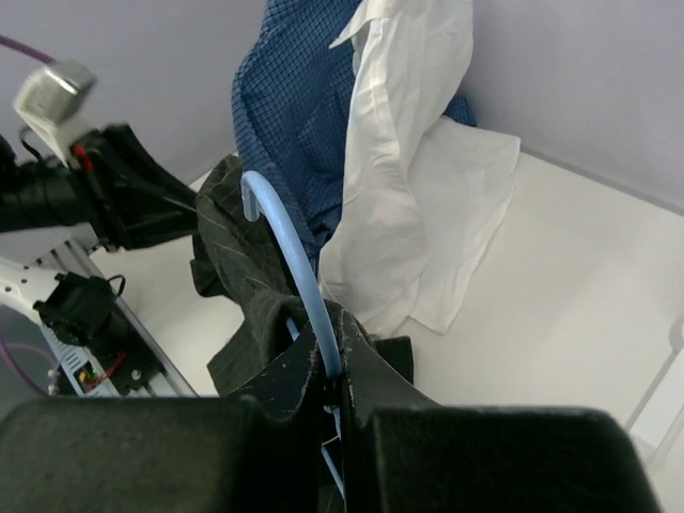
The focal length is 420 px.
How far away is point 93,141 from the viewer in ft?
1.102

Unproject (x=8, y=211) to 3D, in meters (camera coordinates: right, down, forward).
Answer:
(-0.289, -0.042, 0.359)

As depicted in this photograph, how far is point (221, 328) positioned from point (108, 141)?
0.368 m

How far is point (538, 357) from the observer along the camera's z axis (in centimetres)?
55.6

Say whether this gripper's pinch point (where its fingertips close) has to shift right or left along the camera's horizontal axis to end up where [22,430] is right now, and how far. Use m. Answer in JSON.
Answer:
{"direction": "left", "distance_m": 0.021}

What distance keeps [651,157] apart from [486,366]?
44.3 cm

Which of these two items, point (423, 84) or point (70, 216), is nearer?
point (70, 216)

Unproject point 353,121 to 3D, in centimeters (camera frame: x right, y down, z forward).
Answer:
(1.0, -12.8, 38.6)

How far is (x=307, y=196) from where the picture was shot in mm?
692

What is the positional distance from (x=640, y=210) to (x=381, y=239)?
1.567ft

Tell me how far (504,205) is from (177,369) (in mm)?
592

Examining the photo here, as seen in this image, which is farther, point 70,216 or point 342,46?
point 342,46

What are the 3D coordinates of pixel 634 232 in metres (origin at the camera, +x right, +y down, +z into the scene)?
(0.459, -0.043, 0.649)

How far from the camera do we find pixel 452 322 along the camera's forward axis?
1.985ft

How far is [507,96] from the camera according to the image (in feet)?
2.541

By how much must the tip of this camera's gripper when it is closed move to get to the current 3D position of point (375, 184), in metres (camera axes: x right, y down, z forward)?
(0.039, -0.100, 0.293)

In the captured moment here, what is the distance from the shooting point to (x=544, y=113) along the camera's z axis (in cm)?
74.4

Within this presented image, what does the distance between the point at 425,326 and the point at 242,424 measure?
594 millimetres

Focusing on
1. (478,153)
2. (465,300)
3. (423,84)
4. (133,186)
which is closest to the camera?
(133,186)

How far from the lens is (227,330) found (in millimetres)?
655

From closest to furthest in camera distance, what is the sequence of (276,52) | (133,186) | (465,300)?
(133,186) < (276,52) < (465,300)

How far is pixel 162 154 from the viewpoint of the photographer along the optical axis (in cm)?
88.0

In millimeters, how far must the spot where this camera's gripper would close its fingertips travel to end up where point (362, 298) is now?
423

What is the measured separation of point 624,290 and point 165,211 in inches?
24.10

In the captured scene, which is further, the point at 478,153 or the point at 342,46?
the point at 478,153

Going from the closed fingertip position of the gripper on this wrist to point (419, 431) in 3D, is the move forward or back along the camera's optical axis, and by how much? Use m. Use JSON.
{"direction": "back", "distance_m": 0.116}

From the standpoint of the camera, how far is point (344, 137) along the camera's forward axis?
0.694 meters
